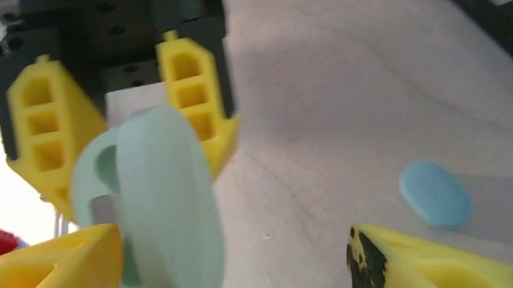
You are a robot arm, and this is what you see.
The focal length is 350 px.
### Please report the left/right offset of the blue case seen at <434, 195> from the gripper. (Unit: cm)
17.1 cm to the right

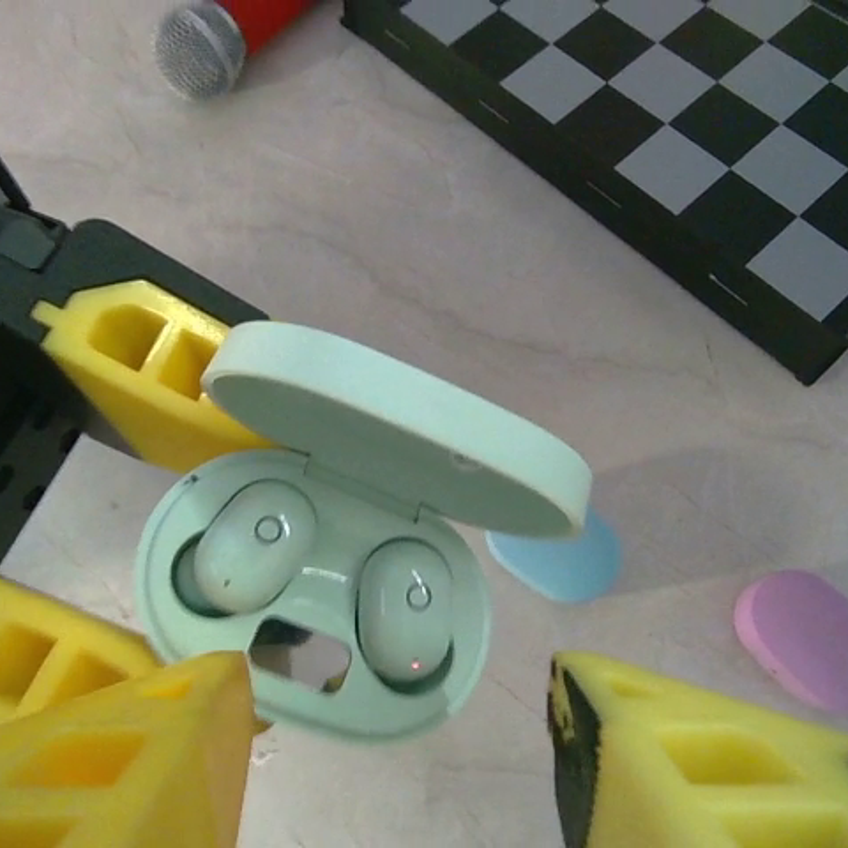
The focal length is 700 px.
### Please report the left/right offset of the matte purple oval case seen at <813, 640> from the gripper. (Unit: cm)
16.6 cm to the right

